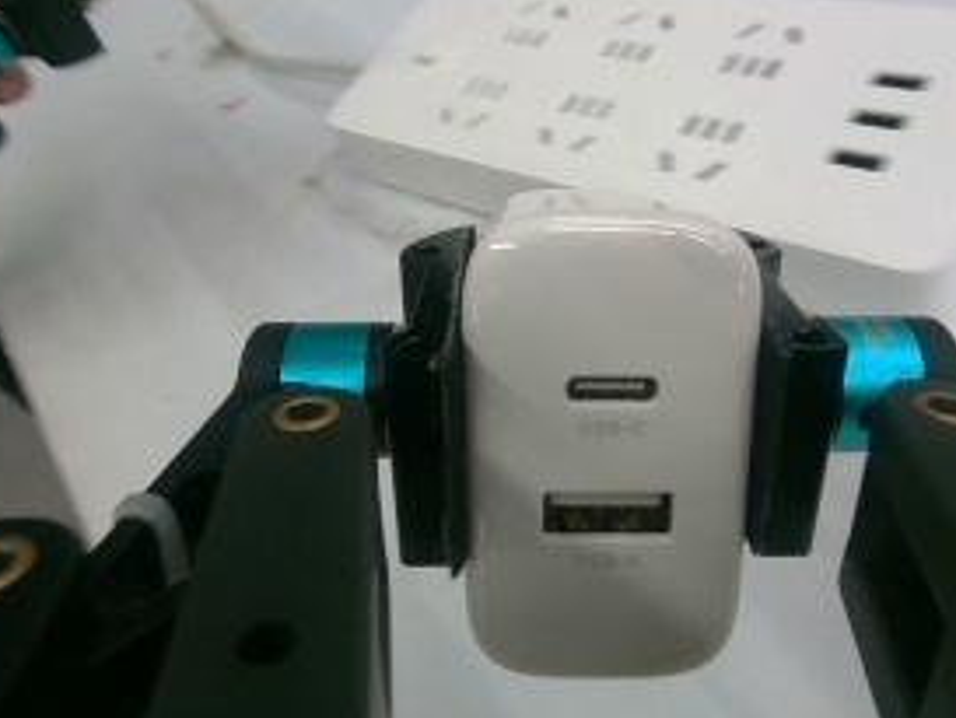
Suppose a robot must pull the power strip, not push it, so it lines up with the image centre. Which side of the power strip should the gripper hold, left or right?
left
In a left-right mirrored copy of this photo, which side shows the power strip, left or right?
left
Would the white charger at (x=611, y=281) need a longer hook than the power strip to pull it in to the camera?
no
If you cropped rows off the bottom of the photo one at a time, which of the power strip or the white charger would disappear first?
the white charger
